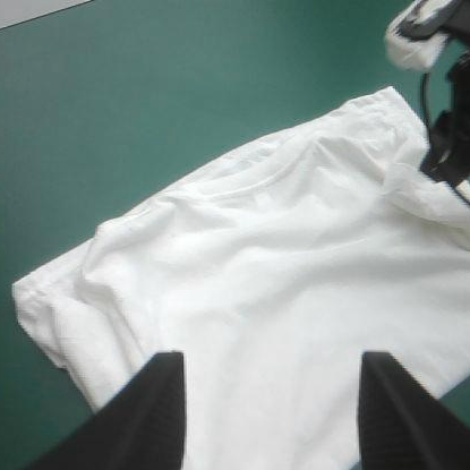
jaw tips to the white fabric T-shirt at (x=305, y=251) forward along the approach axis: 0.379 metres
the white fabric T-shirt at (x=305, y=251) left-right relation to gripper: right
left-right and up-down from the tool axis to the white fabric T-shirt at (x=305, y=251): right: 0.033 metres / down: 0.118 metres
